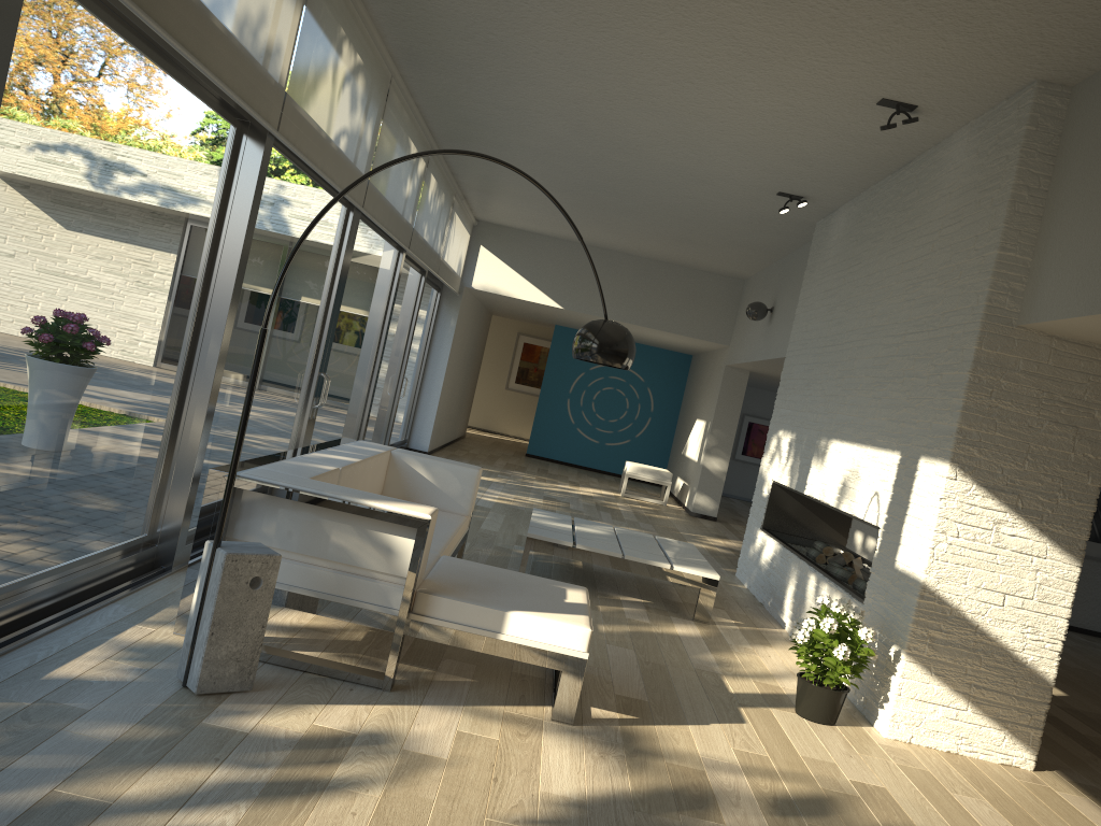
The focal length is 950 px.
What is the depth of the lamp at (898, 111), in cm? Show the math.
Edges: (876, 105), (917, 105)
True span ≈ 21.1 cm
Span in pixels = 917 - 876 = 41 px
Distance from the camera = focal length * true span / span in pixels = 950 * 21.1 / 41 = 488.9 cm
